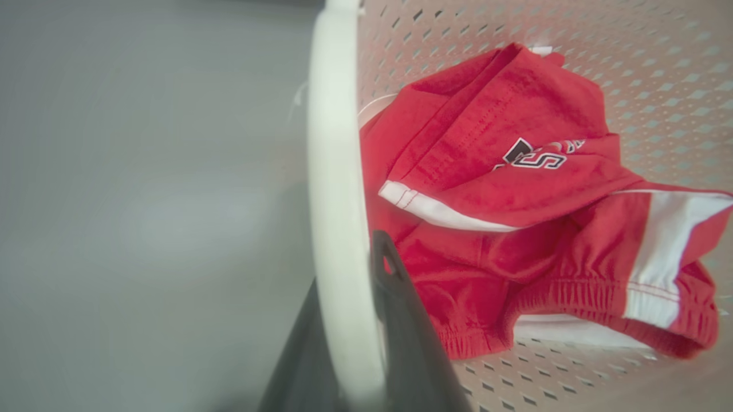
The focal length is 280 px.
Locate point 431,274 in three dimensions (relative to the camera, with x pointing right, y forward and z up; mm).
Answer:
(45, 200, -39)

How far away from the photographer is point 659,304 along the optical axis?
131 mm

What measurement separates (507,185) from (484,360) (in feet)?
0.385

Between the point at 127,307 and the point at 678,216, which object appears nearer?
the point at 678,216

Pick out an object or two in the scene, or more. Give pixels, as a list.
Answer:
- white side handle (334, 172)

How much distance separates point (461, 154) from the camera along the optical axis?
0.620 feet

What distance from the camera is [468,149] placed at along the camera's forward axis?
18.8 centimetres

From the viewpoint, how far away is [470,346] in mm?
188

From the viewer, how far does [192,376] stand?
0.200 m

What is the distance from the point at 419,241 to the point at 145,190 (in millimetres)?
203

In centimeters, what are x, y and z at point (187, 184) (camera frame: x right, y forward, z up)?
(-13.5, 20.8, 2.6)

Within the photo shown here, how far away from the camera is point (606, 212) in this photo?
0.156m

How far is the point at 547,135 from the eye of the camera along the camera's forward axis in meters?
0.184

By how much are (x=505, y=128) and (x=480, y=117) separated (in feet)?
0.062

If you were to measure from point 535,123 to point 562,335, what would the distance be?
147mm

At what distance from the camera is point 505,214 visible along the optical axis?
0.172 meters

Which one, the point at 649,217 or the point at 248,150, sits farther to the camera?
the point at 248,150
